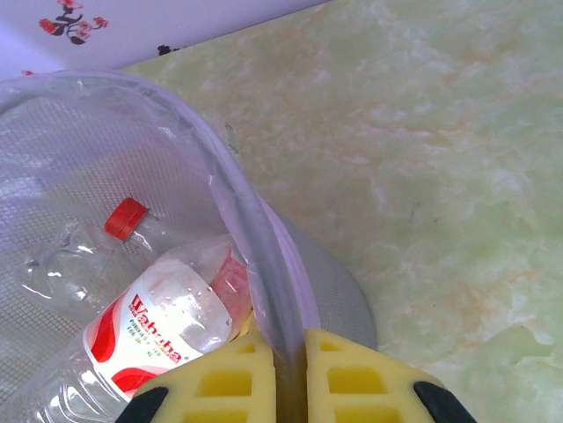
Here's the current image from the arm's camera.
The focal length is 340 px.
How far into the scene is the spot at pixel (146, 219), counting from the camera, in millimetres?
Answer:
roughly 251 mm
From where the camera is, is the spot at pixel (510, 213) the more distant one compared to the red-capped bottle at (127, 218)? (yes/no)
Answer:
yes
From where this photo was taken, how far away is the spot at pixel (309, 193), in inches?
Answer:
roughly 15.7 in
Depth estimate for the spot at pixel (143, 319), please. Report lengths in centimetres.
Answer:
roughly 17.3 cm
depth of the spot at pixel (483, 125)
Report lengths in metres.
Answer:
roughly 0.340 m
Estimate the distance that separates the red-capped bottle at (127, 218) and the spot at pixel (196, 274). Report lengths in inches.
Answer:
roughly 3.5 in
